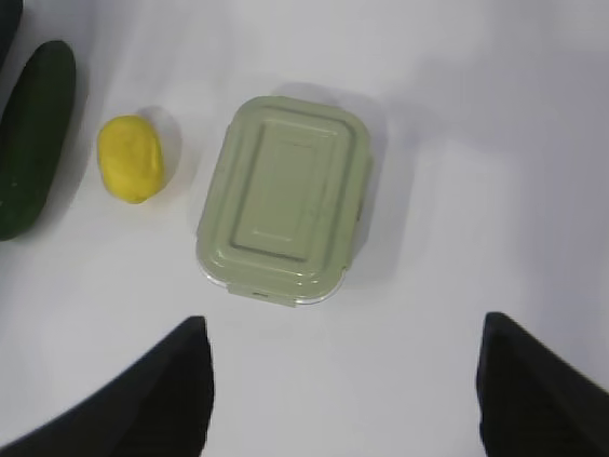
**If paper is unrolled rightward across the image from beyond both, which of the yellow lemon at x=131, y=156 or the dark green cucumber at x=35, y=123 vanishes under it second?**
The yellow lemon.

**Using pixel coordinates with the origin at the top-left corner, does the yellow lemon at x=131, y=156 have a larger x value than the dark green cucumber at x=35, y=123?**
Yes.

